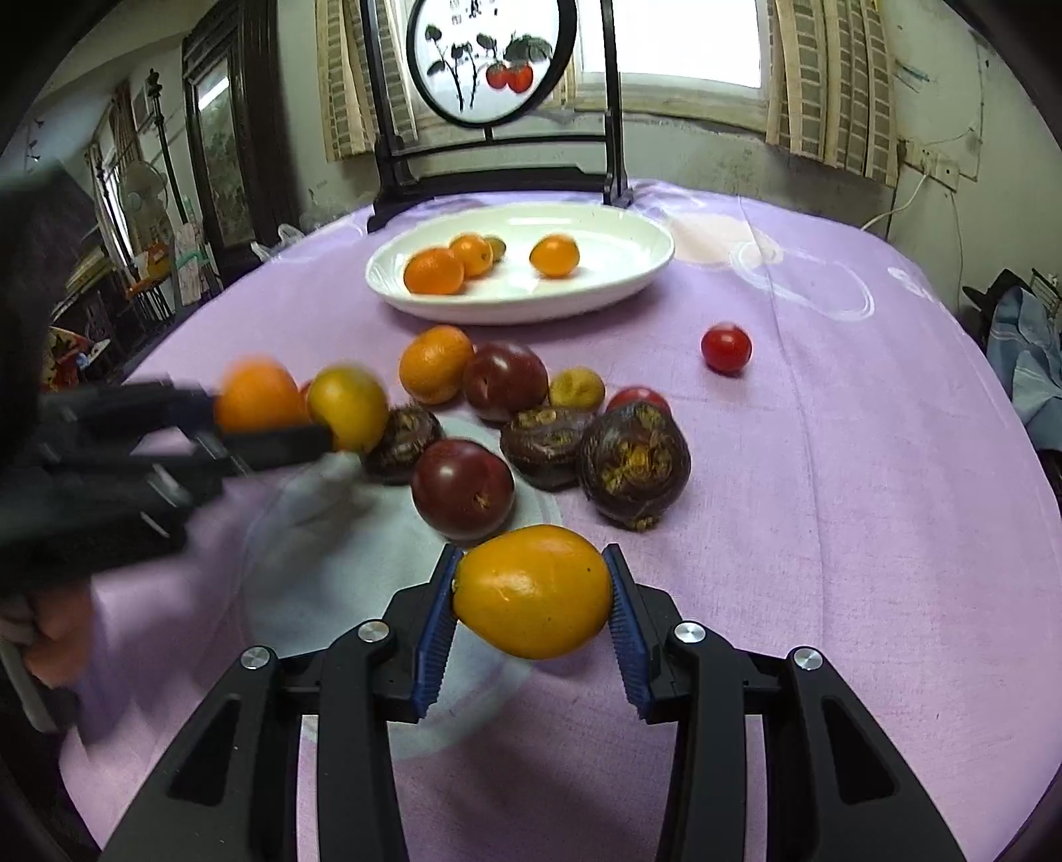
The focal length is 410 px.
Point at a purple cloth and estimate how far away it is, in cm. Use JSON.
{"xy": [829, 498], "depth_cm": 15.3}
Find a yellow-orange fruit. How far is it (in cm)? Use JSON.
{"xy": [531, 589], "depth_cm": 9.1}
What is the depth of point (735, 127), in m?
0.677
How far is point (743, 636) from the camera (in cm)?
12.1
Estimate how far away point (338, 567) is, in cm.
15.4
